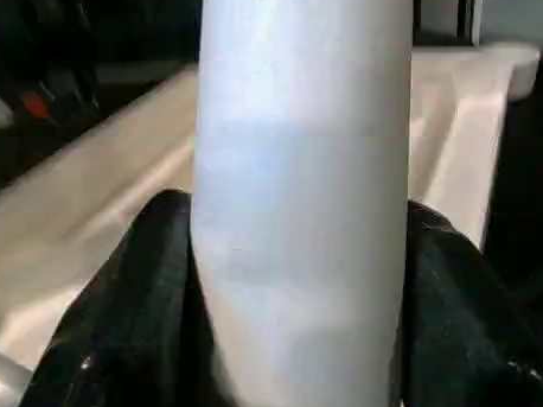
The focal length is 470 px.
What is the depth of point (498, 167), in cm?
36.7
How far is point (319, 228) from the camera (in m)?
0.07
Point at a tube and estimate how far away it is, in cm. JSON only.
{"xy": [300, 218], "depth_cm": 7.4}
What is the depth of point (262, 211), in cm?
7.5
